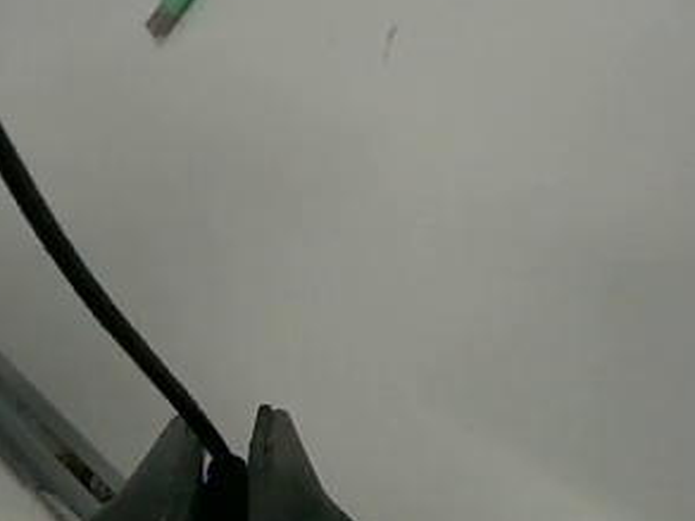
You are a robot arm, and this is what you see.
Depth comparison between the surface at 446,260 and the surface at 239,246: which is farther?

That would be the surface at 239,246.

